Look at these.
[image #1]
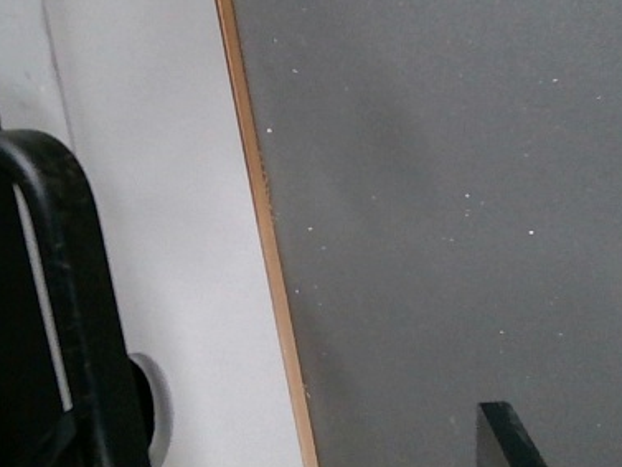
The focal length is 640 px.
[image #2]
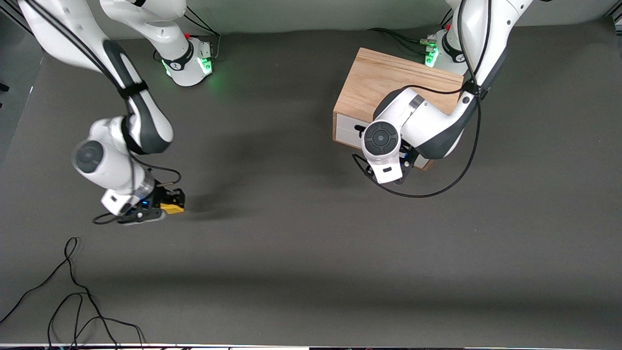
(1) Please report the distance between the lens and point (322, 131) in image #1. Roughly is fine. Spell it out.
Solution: twenty-eight centimetres
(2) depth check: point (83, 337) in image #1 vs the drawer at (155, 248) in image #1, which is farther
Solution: the drawer at (155, 248) in image #1
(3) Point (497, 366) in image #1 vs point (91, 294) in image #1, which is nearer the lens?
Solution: point (91, 294) in image #1
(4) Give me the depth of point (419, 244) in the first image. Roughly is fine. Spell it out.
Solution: twenty-seven centimetres
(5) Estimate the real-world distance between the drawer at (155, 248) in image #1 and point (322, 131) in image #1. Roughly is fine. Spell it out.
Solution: ten centimetres
